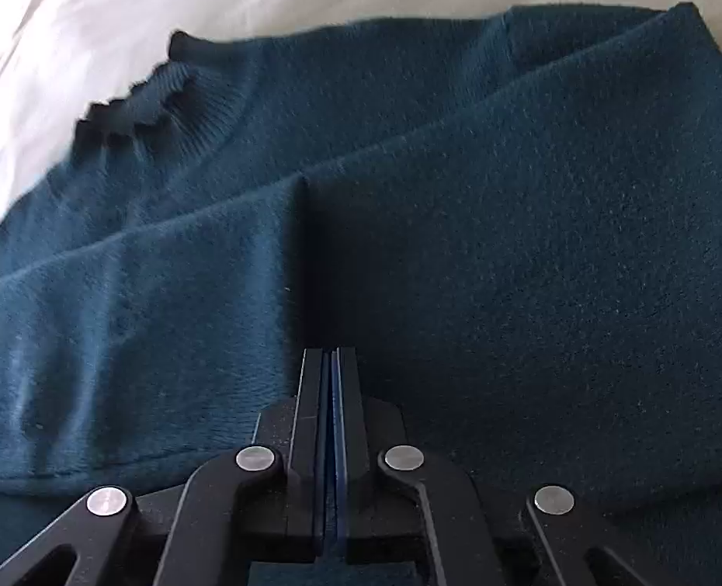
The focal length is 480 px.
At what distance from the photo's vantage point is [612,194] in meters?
0.127

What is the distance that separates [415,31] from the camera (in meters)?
0.179

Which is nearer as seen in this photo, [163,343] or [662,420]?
[662,420]

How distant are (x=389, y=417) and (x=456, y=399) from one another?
39mm

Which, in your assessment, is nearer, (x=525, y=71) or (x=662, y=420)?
(x=662, y=420)

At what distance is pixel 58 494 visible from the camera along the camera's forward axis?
6.43 inches

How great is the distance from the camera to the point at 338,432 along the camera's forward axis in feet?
0.290

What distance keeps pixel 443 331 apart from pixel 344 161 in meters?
0.072

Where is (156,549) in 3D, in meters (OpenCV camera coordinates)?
(-0.031, 0.041, 0.063)

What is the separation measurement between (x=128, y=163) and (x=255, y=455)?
0.205m

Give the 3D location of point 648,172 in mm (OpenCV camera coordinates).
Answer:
(88, -34, 124)

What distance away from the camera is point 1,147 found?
1.178 ft

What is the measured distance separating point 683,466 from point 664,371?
0.086 ft

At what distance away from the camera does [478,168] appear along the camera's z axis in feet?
0.482

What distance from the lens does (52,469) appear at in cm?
16.5

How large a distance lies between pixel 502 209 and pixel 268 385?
8.8 centimetres

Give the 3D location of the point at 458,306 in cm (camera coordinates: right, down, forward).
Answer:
(2.8, 0.4, 13.7)

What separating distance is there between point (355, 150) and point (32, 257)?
0.210 metres

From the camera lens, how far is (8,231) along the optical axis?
0.268 meters

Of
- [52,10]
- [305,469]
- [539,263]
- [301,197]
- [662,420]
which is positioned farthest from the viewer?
[52,10]

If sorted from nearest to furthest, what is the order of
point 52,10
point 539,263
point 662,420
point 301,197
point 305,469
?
point 305,469 < point 662,420 < point 539,263 < point 301,197 < point 52,10

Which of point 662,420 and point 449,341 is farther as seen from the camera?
point 449,341

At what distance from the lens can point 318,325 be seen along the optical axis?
154 millimetres
